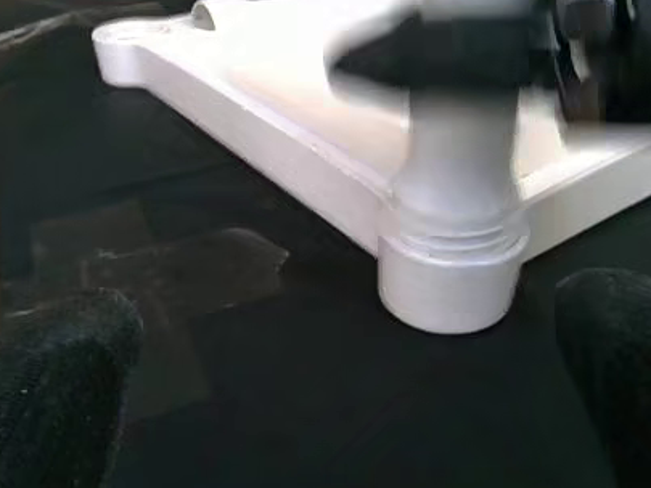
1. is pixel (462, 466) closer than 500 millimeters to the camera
Yes.
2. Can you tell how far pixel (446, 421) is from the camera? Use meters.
Approximately 0.204 meters.
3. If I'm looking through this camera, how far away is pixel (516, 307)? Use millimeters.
Approximately 249 millimeters.
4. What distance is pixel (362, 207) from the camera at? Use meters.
Approximately 0.265 meters.
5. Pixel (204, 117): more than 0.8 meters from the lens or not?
No.
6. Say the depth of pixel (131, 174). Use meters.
Approximately 0.333 meters.
